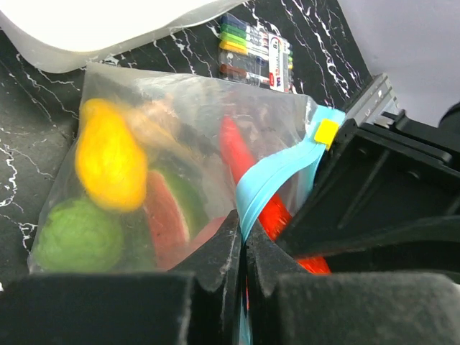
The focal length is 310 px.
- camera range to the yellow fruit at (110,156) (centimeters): 26.0
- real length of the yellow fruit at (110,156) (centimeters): 9.5
